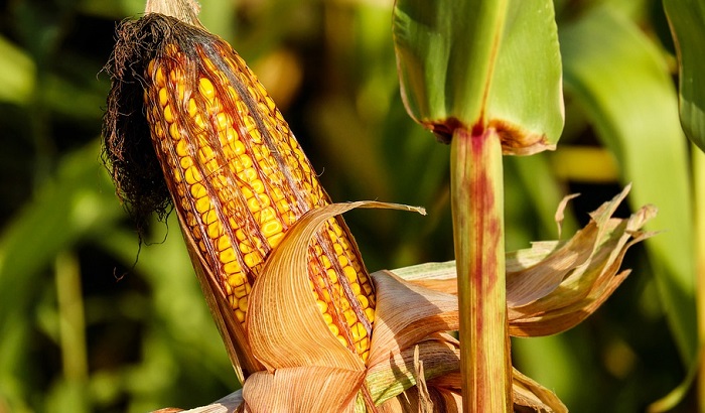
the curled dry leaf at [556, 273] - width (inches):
2
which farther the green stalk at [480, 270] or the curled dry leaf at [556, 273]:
curled dry leaf
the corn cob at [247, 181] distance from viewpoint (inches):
24
